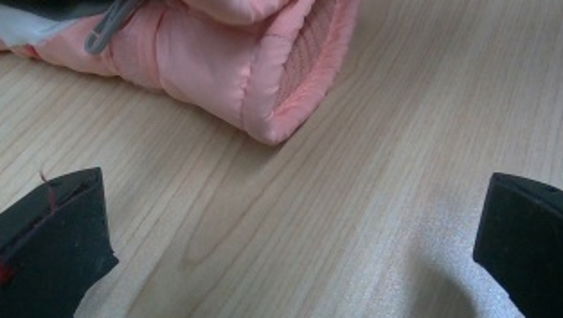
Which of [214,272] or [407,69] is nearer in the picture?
[214,272]

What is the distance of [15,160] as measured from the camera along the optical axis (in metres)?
0.126

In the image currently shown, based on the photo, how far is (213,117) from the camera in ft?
0.444

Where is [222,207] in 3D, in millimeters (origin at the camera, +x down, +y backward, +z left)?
(15, -116, 18)

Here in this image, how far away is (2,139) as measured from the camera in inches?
5.16

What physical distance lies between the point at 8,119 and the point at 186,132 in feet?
0.222

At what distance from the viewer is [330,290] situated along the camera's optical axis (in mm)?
103

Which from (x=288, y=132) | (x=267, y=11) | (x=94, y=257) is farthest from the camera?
(x=288, y=132)

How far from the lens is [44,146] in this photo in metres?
0.129

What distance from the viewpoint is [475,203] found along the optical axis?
116 mm

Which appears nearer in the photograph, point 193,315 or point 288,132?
point 193,315

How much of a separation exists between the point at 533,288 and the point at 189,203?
87 millimetres

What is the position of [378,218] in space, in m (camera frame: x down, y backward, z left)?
(0.017, -0.114, -0.028)

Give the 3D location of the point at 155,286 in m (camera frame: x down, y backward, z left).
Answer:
(0.035, -0.103, 0.034)

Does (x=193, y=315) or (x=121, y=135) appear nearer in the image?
(x=193, y=315)

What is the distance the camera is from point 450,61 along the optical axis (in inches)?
5.83

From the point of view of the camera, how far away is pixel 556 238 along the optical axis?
7.1cm

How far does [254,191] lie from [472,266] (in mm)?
63

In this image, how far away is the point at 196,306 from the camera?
10.0 centimetres

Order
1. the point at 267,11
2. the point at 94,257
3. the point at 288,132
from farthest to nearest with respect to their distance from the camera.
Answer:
the point at 288,132 → the point at 267,11 → the point at 94,257

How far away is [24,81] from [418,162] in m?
0.148

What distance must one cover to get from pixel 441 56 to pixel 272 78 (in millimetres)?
76

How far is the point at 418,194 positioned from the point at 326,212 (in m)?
0.028
